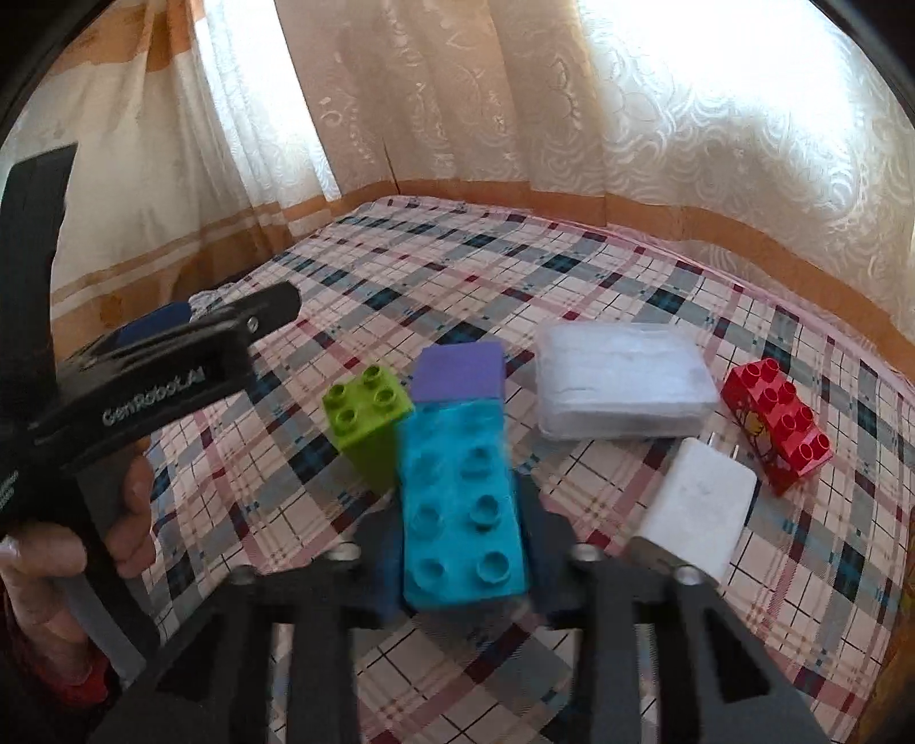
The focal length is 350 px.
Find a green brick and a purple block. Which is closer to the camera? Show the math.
Green brick: pixel (366, 423), depth ≈ 11.5 cm
Purple block: pixel (457, 372), depth ≈ 15.2 cm
Comparison: 11.5 < 15.2
Answer: green brick
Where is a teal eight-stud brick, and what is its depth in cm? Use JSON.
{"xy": [463, 509], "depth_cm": 9.1}
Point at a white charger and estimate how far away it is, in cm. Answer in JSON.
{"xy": [694, 504], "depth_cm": 9.4}
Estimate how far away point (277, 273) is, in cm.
34.9
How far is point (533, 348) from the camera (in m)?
0.187
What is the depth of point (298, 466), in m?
0.160
